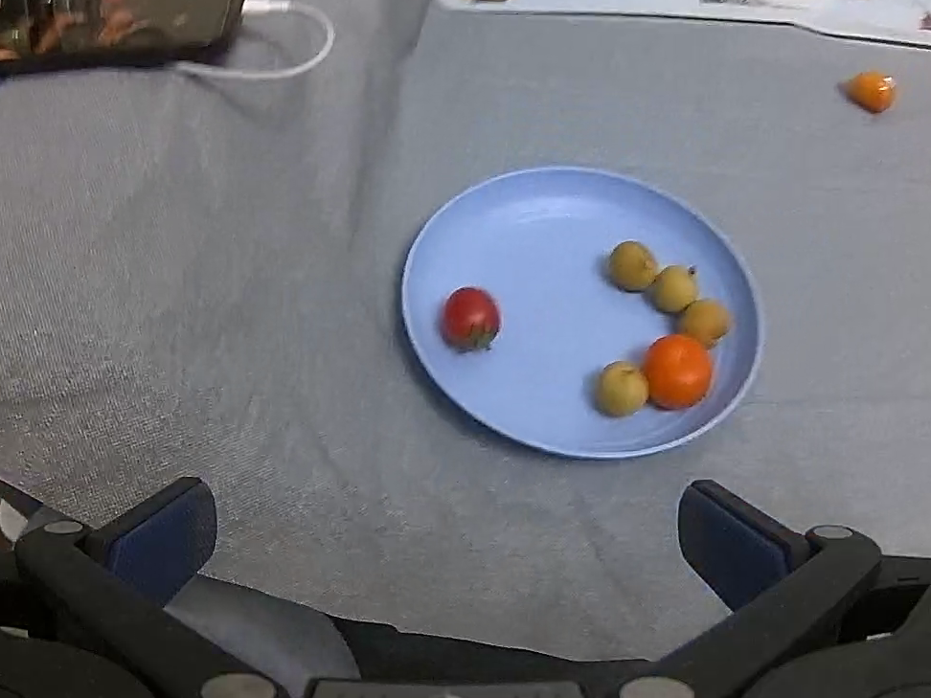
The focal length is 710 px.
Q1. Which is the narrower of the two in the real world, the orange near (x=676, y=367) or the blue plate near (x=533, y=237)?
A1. orange

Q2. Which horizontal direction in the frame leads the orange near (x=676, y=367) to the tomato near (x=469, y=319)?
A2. left

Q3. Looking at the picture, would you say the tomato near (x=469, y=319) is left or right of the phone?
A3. right

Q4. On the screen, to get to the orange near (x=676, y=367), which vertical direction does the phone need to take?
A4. down

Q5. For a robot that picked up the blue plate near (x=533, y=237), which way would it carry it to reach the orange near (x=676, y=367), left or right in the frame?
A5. right

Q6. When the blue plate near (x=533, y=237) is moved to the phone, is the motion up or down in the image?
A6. up

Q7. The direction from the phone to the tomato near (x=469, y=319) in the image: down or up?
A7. down

